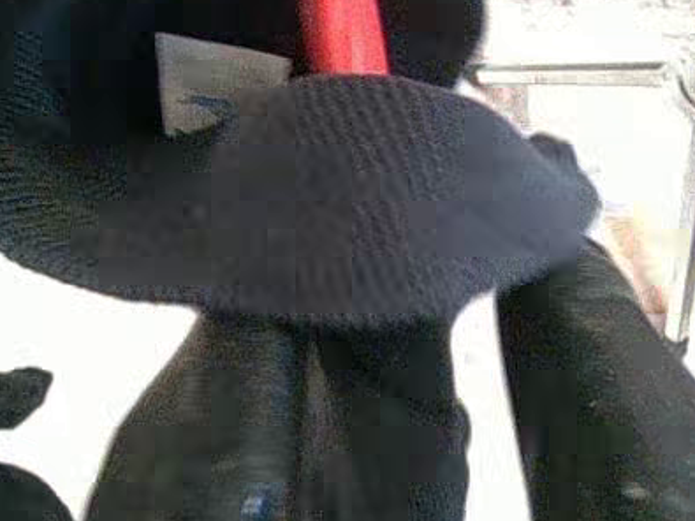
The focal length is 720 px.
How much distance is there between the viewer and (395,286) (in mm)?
66

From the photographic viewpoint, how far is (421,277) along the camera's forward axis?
0.217 ft

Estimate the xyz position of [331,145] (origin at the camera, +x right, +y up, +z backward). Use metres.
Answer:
(-0.002, 0.011, -0.070)

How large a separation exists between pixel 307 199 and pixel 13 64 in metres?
0.036

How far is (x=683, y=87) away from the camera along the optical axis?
1.965 ft

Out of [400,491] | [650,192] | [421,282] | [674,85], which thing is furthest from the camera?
[650,192]

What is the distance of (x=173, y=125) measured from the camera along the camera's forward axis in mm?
105

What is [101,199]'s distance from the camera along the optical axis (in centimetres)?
7.9

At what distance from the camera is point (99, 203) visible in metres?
0.078

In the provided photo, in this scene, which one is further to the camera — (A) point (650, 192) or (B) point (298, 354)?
(A) point (650, 192)

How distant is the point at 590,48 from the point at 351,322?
927 mm

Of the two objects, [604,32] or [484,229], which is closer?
[484,229]

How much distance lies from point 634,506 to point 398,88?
4.3cm

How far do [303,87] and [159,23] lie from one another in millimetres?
34

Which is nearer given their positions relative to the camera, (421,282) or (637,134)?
(421,282)

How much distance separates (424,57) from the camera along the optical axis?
0.342 feet

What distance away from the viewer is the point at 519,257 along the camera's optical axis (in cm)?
6.8

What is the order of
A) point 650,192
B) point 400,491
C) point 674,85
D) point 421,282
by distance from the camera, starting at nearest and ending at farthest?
point 421,282, point 400,491, point 674,85, point 650,192

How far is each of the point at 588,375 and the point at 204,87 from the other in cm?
6.7

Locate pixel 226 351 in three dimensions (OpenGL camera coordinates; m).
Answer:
(-0.011, -0.008, -0.064)

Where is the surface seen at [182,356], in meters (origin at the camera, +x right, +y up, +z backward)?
(-0.015, -0.009, -0.066)

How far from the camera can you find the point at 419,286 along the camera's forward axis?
0.066m

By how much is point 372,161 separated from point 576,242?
2.2 cm
